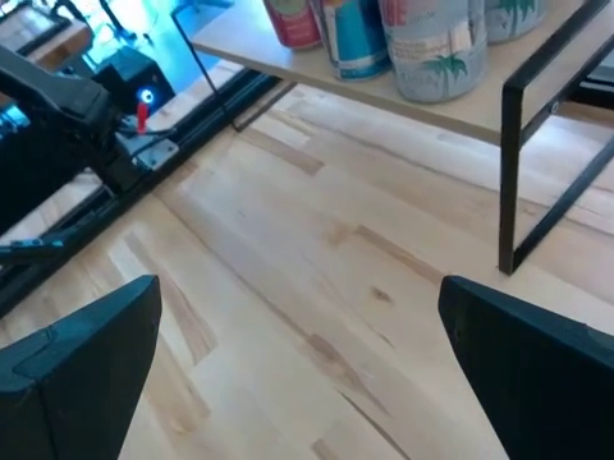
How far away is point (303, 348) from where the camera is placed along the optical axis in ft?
1.189

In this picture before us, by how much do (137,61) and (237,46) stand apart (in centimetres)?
174.9

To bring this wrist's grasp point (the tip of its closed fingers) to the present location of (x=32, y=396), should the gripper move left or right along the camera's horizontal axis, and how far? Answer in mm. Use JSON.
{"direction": "left", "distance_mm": 39}

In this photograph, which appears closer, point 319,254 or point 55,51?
point 319,254

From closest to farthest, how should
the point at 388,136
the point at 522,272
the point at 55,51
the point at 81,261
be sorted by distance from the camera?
the point at 522,272
the point at 388,136
the point at 81,261
the point at 55,51

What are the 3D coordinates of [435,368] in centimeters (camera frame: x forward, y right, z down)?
(31.9, 9.5, 10.3)

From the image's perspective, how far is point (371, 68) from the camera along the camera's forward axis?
0.308 metres

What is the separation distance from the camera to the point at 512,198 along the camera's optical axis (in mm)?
273

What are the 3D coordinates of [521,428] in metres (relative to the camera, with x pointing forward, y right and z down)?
(0.083, 0.041, 0.038)

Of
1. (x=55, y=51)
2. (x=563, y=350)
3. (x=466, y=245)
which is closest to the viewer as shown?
(x=563, y=350)

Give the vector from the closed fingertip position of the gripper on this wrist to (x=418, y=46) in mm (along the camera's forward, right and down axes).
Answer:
(134, 62, -123)

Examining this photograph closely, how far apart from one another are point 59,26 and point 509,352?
1746 mm

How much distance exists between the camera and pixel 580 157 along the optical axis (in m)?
0.390

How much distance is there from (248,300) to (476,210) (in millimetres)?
230

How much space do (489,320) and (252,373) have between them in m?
0.303

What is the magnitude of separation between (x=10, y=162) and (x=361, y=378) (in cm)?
151.4

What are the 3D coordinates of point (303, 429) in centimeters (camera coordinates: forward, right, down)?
(32.0, -0.3, 15.3)

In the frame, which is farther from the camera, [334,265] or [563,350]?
[334,265]

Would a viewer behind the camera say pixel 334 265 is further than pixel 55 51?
No

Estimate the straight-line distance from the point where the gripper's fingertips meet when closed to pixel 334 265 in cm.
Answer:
29.8

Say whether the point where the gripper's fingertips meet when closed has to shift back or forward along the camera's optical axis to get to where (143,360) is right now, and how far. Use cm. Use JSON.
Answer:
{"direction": "back", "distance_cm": 1.8}

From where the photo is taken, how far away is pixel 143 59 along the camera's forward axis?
1.905 m

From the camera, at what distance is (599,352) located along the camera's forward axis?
7.1 centimetres

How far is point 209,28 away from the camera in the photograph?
1.640 feet

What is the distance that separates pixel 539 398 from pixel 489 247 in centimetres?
30.8

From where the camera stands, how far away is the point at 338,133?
0.526 metres

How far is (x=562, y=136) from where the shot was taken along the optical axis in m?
0.412
